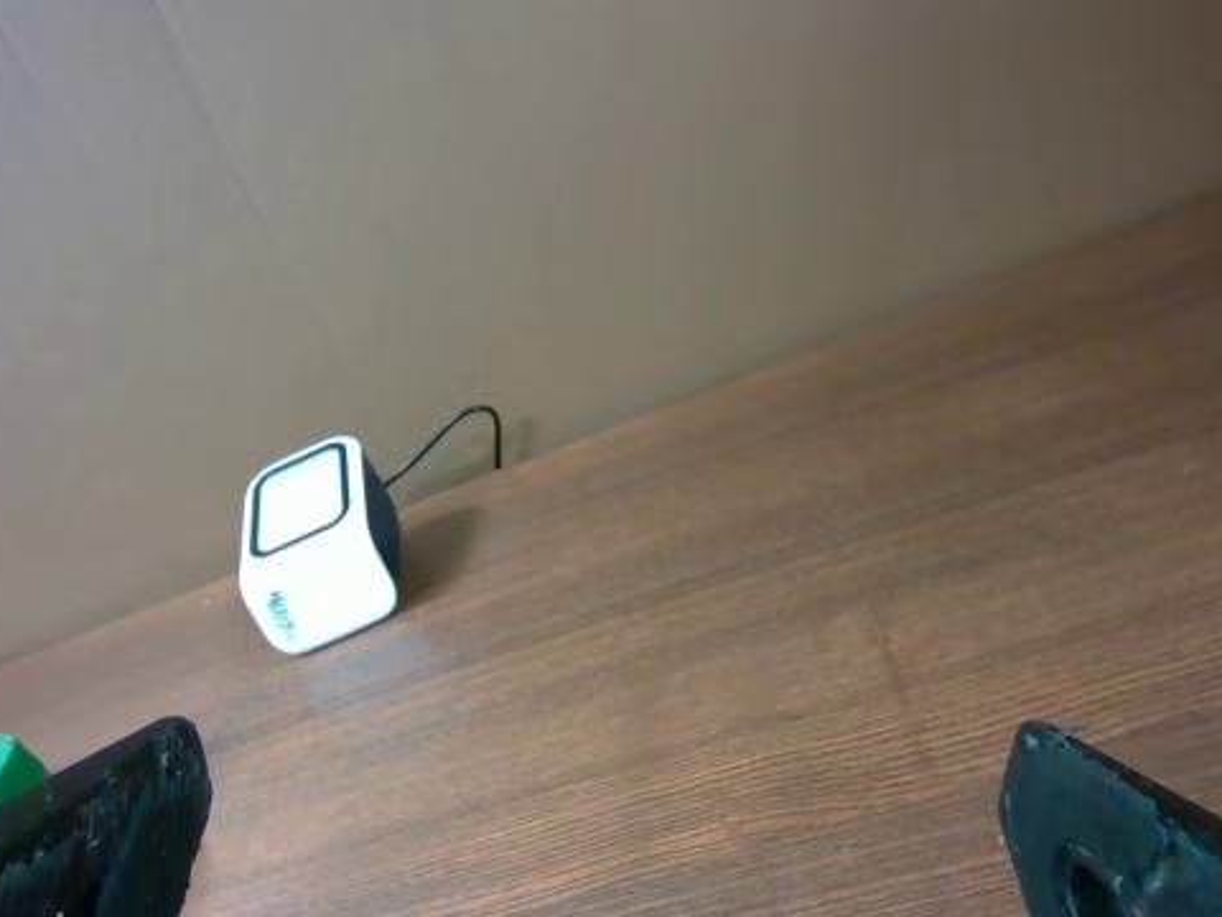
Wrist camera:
From this photo, how wide is the rounded white scanner seen at (322, 518)? No need to be exact. Around 103mm across.
Range to the rounded white scanner seen at (322, 518)? No need to be exact. It's 520mm away.
